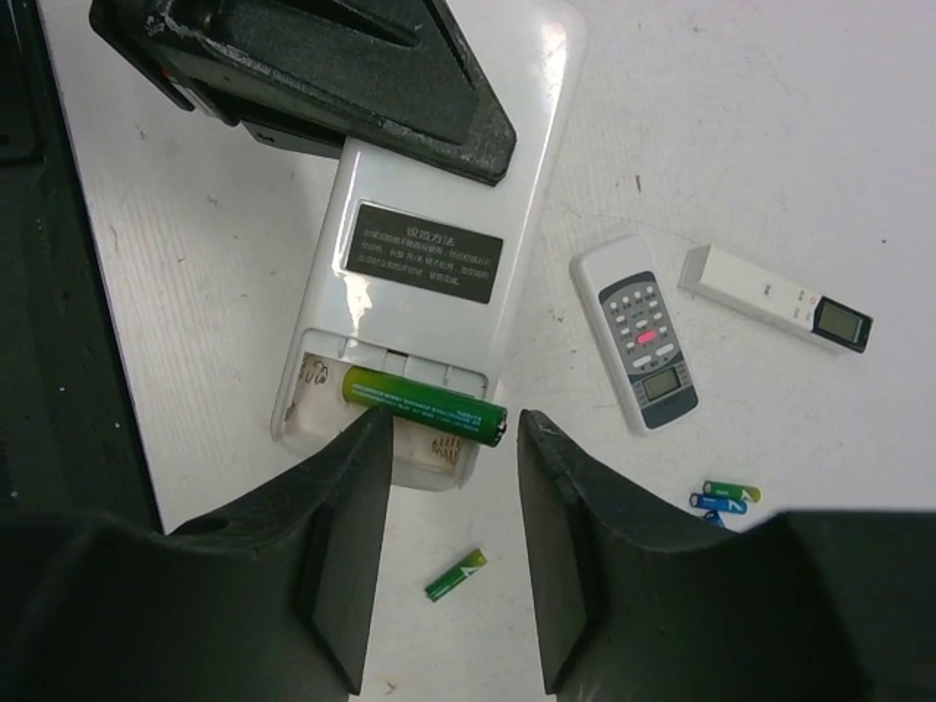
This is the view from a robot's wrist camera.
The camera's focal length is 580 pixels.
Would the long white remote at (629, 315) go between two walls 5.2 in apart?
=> yep
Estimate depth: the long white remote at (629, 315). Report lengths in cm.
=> 38.4 cm
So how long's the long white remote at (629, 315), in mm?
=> 129 mm
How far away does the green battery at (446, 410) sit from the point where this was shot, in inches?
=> 5.4 in
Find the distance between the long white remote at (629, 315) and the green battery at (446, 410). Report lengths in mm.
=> 275 mm
